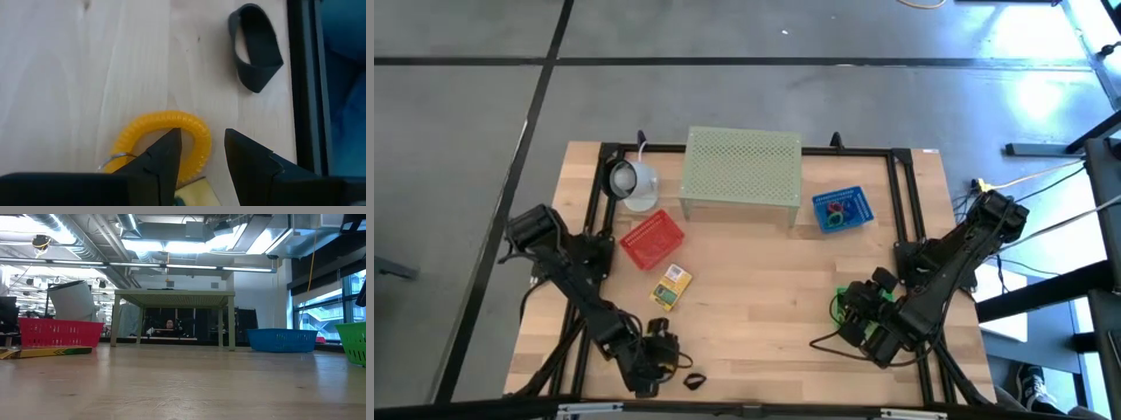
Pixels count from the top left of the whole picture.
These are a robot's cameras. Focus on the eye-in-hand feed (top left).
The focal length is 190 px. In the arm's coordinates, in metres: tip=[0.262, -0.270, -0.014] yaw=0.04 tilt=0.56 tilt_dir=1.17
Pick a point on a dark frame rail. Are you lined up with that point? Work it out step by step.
Dark frame rail: pixel (302, 86)
Where the gripper would land: (201, 137)
Gap right in the picture ≈ 0.067 m
Gap up in the picture ≈ 0.032 m
Picture right, in the arm's axes = (cos(yaw), sin(yaw)) = (cos(0.04), sin(0.04)) = (0.999, 0.040)
Picture up, in the arm's axes = (-sin(yaw), cos(yaw)) = (-0.040, 0.999)
Move = gap right · picture right + gap up · picture up = 0.067 · (0.999, 0.040) + 0.032 · (-0.040, 0.999) = (0.066, 0.035) m
Goal = tip + move = (0.262, -0.270) + (0.066, 0.035) = (0.328, -0.235) m
Distance to move = √(0.066² + 0.035²) = 0.075 m
Lined up (within 0.02 m)? 0.075 ≥ 0.02, so no
